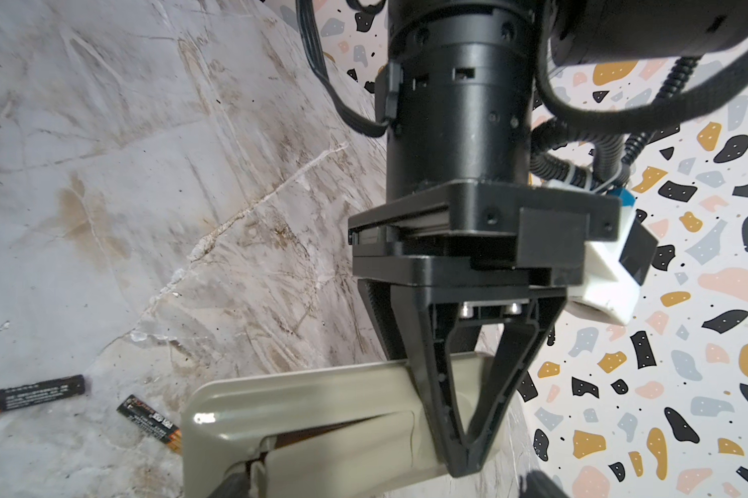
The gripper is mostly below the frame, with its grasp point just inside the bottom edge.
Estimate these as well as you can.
Prompt: How far left/right must the TCP travel to sit in line with the beige remote control located at (x=320, y=432) (inches)? Round it.
Response: left: 1

Prompt: I want to know how far the beige remote control located at (x=320, y=432) is from the camera. Report lengths in inches. Round it.
Response: 5

